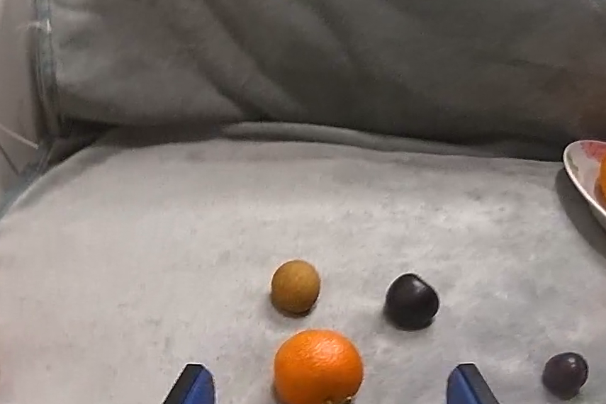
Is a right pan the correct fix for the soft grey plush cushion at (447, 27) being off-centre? yes
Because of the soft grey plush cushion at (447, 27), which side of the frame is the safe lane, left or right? left
